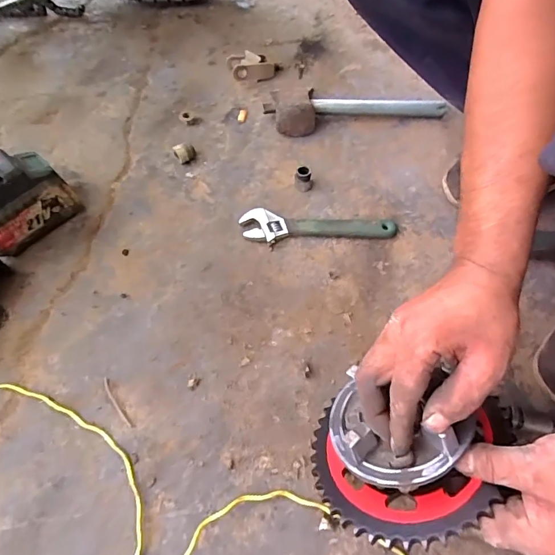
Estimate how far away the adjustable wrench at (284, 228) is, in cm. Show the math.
Opposite edges: (238, 223), (393, 237)
Physical size across the view ≈ 20.1 cm
Size in pixels = √((393 − 238)² + (237 − 223)²) = 156 px
Focal length ≈ 420 px
Distance = focal length × physical size / size in pixels = 420 × 20.1 / 156 = 54.1 cm
